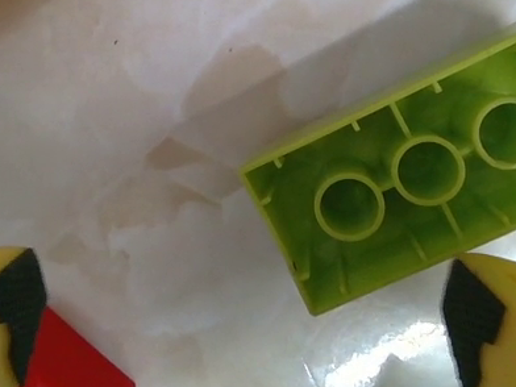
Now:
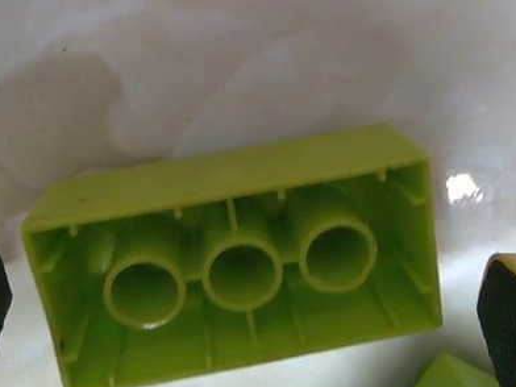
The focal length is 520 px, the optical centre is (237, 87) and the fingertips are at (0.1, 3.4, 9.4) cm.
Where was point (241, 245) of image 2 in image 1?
[418, 143]
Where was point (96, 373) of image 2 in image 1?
[329, 287]
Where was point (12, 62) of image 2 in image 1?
[195, 71]
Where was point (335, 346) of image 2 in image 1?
out of view
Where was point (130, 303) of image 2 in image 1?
[340, 222]
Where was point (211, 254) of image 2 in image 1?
[395, 158]
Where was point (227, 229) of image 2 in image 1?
[401, 136]
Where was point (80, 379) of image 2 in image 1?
[318, 295]
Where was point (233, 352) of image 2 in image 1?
[443, 245]
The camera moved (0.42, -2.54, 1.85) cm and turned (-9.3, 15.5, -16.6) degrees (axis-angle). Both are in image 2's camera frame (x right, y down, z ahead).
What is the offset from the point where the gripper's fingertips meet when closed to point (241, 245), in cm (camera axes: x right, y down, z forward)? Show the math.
In image 1: (418, 143)
Lens distortion: small
With the camera's turn undone = (418, 143) rotated by (9.3, -15.5, 16.6) degrees = (261, 85)
Parallax in y = 85 - 245 = -160 px
Pixels from centre = 85 - 87 = -2 px
Depth = (focal length * move down - pixels from centre * move ahead) / parallax = (520 * (-2.54) - (-2) * 1.85) / (-160) = (-1320.8 - (-3.7)) / (-160) = -1317.1 / (-160) = 8.2 cm
Right of the camera = (x - centre x) * depth / focal length = (241 - 237) * 8.2 / 520 = 0.1 cm
Down from the camera = (y - centre y) * depth / focal length = (245 - 87) * 8.2 / 520 = 2.5 cm
Offset = (right, down, depth) - fingertips = (0.1, 2.5, 8.2) - (0.1, 3.4, 9.4) = (0.0, -0.9, -1.2) cm
If I closed now, would that point be between the fingertips? maybe
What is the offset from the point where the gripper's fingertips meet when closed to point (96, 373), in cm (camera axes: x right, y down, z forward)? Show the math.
In image 1: (329, 287)
Lens distortion: small
With the camera's turn undone = (329, 287) rotated by (9.3, -15.5, 16.6) degrees = (142, 193)
Parallax in y = 193 - 373 = -180 px
Pixels from centre = 193 - 87 = 106 px
Depth = (focal length * move down - pixels from centre * move ahead) / parallax = (520 * (-2.54) - 106 * 1.85) / (-180) = (-1320.8 - 196.1) / (-180) = -1516.9 / (-180) = 8.4 cm
Right of the camera = (x - centre x) * depth / focal length = (96 - 237) * 8.4 / 520 = -2.3 cm
Down from the camera = (y - centre y) * depth / focal length = (373 - 87) * 8.4 / 520 = 4.6 cm
Offset = (right, down, depth) - fingertips = (-2.3, 4.6, 8.4) - (0.1, 3.4, 9.4) = (-2.4, 1.2, -1.0) cm
If I closed now, would that point be between the fingertips? maybe
